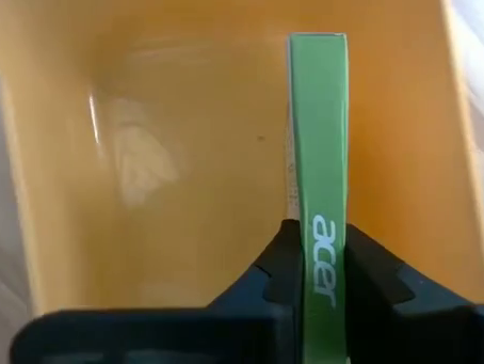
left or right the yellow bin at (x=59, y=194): left
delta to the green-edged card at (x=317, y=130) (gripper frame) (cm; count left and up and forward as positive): [0.5, 3.9, -2.4]
